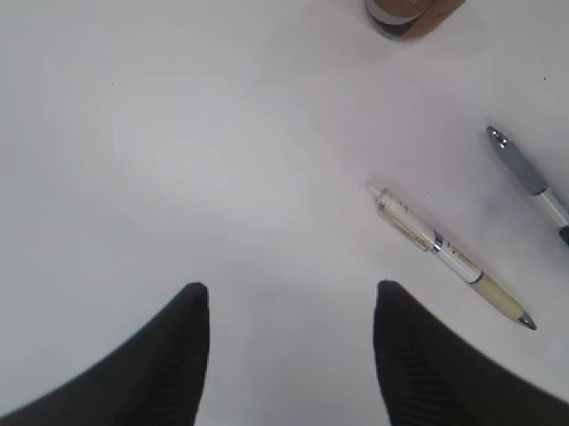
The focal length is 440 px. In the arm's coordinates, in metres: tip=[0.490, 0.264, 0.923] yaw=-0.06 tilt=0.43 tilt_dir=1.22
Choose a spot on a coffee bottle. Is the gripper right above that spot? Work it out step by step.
Coffee bottle: at (404, 18)
Where the gripper would land: (257, 258)
Error right in the image ≈ 0.083 m
Error up in the image ≈ 0.145 m
Image right, in the arm's axes = (cos(yaw), sin(yaw)) = (cos(-0.06), sin(-0.06)) = (0.998, -0.060)
Image up, in the arm's axes = (-sin(yaw), cos(yaw)) = (0.060, 0.998)
Move = error right × image right + error up × image up = 0.083 × (0.998, -0.060) + 0.145 × (0.060, 0.998) = (0.092, 0.140) m
Goal = tip + move = (0.490, 0.264) + (0.092, 0.140) = (0.582, 0.404) m
Length of the move = √(0.092² + 0.140²) = 0.168 m
Lined up (within 0.02 m)? 0.168 ≥ 0.02, so no
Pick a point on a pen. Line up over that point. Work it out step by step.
Pen: at (394, 210)
Where the gripper would land: (257, 258)
Error right in the image ≈ 0.086 m
Error up in the image ≈ 0.031 m
Image right, in the arm's axes = (cos(yaw), sin(yaw)) = (cos(-0.06), sin(-0.06)) = (0.998, -0.060)
Image up, in the arm's axes = (-sin(yaw), cos(yaw)) = (0.060, 0.998)
Move = error right × image right + error up × image up = 0.086 × (0.998, -0.060) + 0.031 × (0.060, 0.998) = (0.088, 0.026) m
Goal = tip + move = (0.490, 0.264) + (0.088, 0.026) = (0.578, 0.290) m
Length of the move = √(0.088² + 0.026²) = 0.092 m
Lined up before moving (within 0.02 m)? 0.092 ≥ 0.02, so no
